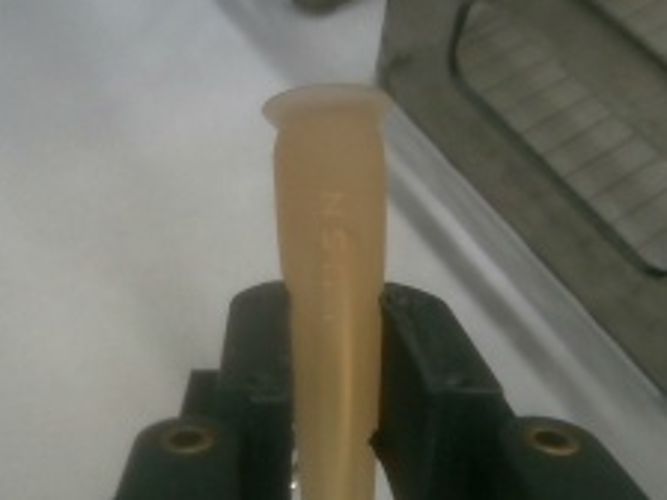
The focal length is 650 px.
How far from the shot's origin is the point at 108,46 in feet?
0.76

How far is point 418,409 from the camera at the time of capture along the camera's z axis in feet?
0.24

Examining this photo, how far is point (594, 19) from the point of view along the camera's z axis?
14.0 centimetres

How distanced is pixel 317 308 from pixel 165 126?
152 millimetres

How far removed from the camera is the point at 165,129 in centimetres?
21.4

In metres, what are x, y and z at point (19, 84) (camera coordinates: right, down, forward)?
(-0.109, -0.057, 0.219)

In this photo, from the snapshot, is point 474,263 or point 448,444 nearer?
point 448,444

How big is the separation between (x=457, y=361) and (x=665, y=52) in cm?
21.3

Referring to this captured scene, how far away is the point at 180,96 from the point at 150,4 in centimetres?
4.7

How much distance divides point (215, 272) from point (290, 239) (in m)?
0.11

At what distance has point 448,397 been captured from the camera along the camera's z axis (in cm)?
7.1

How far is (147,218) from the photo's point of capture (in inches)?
7.72

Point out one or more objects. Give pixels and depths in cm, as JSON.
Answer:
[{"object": "handle", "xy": [329, 215], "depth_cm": 8.1}]

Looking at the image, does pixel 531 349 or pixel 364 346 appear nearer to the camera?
pixel 364 346

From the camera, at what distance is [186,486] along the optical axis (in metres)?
0.06

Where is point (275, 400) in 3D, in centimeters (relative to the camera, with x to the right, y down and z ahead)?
(-0.6, 1.6, 7.0)

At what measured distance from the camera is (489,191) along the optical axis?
0.20m

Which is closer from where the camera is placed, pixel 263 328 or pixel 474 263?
pixel 263 328
